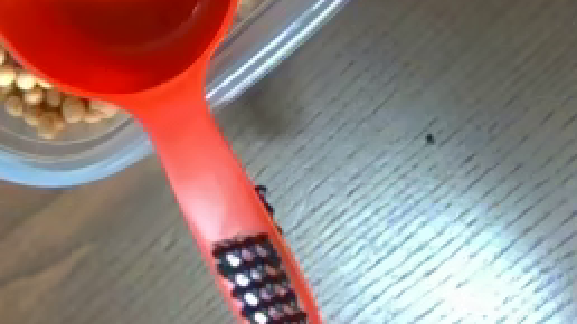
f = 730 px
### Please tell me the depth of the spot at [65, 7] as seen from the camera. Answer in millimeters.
177 millimeters

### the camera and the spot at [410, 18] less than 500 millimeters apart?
yep

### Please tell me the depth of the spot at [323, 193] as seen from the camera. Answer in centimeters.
26.6 centimeters

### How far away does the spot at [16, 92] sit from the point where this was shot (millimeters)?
195 millimeters

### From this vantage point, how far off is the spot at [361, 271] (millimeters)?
278 millimeters

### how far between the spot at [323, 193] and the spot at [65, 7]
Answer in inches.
4.8 inches

